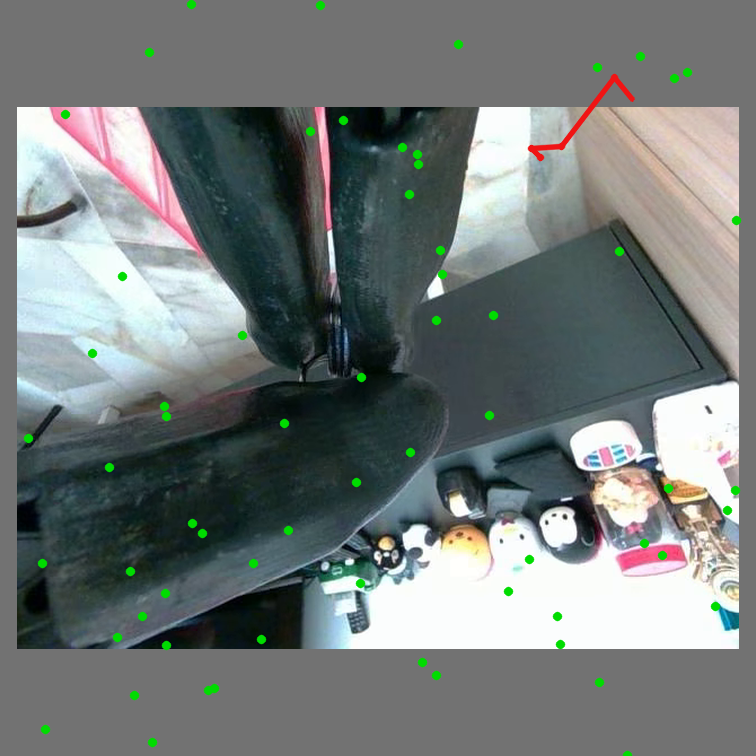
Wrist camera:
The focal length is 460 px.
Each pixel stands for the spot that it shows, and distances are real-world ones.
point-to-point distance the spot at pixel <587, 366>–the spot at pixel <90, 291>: 112.7 cm
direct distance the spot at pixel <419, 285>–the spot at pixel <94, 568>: 6.7 cm
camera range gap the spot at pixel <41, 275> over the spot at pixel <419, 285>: 100.3 cm
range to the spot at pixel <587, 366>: 67.9 cm
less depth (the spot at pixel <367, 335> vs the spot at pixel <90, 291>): the spot at pixel <367, 335>
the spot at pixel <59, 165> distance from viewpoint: 87.2 cm
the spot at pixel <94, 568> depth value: 7.2 cm
